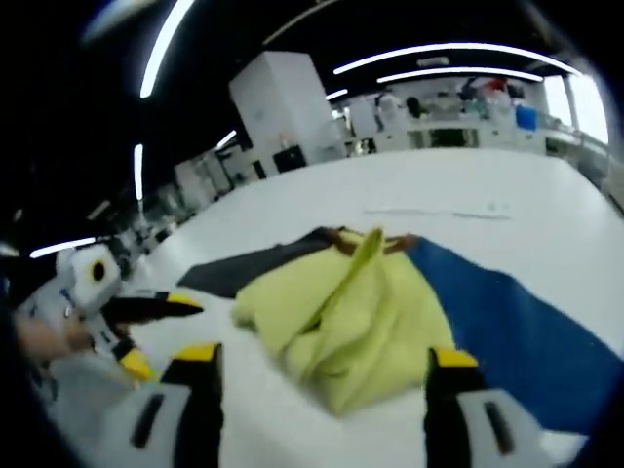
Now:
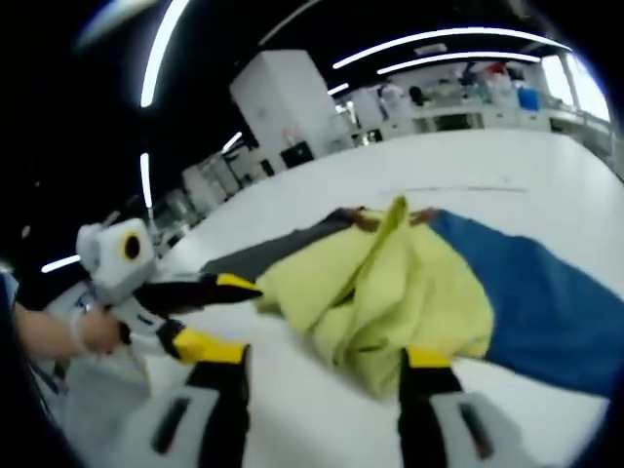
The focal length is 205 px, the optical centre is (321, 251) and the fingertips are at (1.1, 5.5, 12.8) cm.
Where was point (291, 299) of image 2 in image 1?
[266, 317]
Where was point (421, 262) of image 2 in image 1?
[393, 293]
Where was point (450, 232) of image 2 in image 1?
[426, 262]
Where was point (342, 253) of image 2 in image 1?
[319, 276]
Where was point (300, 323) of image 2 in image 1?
[272, 345]
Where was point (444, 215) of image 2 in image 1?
[422, 243]
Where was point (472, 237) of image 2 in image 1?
[447, 268]
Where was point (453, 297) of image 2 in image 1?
[420, 331]
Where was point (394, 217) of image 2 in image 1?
[368, 249]
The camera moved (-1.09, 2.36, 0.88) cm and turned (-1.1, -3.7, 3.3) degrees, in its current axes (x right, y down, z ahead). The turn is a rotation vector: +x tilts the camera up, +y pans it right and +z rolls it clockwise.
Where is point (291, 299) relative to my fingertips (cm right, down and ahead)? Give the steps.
Match in image 1: (266, 317)
Lens distortion: too large to triangulate
Depth ≈ 18.7 cm
Right of the camera = (x − centre x) × depth ÷ focal length = (291 − 321) × 18.7 ÷ 205 = -2.7 cm
Down from the camera = (y − centre y) × depth ÷ focal length = (299 − 251) × 18.7 ÷ 205 = 4.4 cm
From the fingertips = (right, down, depth) − fingertips = (-2.7, 4.4, 18.7) − (1.1, 5.5, 12.8) = (-3.8, -1.1, 5.9) cm
Would closing now pinch that exact spot? no
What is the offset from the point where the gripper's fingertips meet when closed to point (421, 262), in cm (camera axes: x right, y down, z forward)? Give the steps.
Match in image 1: (393, 293)
Lens distortion: small
Corrected for the turn = (393, 293) rotated by (1.1, 3.7, -3.3) degrees = (410, 285)
Parallax in y = 285 − 262 = 23 px
Pixels from centre = 285 − 251 = 34 px
Depth = (focal length × move down − pixels from centre × move ahead) ÷ parallax = (205 × 2.36 − 34 × 0.88) ÷ 23 = (483.8 − 29.92) ÷ 23 = 453.88 ÷ 23 = 19.7 cm
Right of the camera ≈ 10.6 cm
Down from the camera ≈ 1.2 cm
From the fingertips = (right, down, depth) − fingertips = (10.6, 1.2, 19.7) − (1.1, 5.5, 12.8) = (9.5, -4.3, 6.9) cm
Would closing now pinch that exact spot? no
